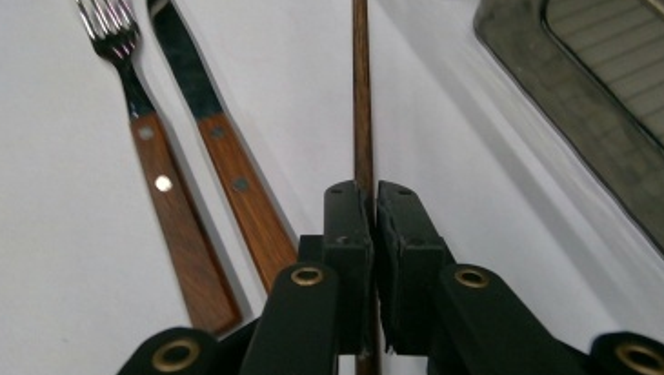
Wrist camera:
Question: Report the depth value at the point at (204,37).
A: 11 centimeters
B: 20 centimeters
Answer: B

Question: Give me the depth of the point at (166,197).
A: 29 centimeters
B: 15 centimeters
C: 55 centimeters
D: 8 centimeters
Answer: B

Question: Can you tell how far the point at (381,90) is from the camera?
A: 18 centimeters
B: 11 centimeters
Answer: A

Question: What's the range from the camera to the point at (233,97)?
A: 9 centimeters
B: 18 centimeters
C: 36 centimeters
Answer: B

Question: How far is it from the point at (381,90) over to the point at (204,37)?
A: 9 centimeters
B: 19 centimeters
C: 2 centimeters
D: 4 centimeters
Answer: A

